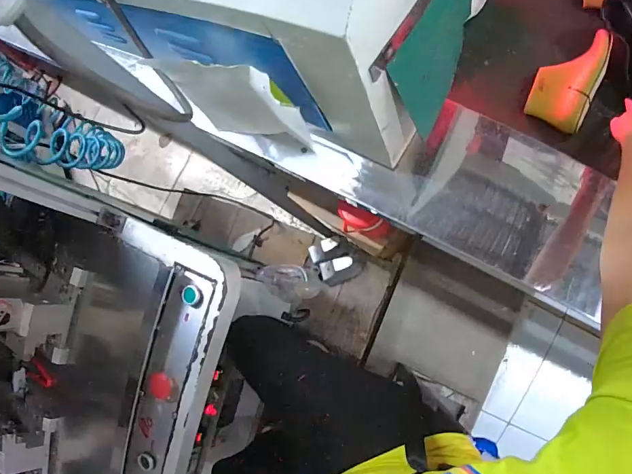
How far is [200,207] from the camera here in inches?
64.30

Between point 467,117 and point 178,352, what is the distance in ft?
2.71

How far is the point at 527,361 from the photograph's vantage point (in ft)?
3.99

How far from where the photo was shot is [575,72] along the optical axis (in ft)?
1.92

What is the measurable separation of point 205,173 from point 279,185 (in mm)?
1027

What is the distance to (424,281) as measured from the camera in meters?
1.32

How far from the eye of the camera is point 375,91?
1.468 feet

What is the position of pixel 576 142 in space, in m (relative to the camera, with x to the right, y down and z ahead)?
(0.441, -0.167, 0.604)

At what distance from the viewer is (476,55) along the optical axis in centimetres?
69.8

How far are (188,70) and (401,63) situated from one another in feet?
1.16

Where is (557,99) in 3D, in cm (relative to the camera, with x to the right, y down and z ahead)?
(40.1, -23.9, 59.6)

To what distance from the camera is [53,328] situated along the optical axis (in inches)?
29.63

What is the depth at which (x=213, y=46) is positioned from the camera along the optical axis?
0.58 metres

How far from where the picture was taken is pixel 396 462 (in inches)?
17.63

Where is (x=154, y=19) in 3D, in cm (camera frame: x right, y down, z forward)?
(-26.6, -33.6, 56.0)
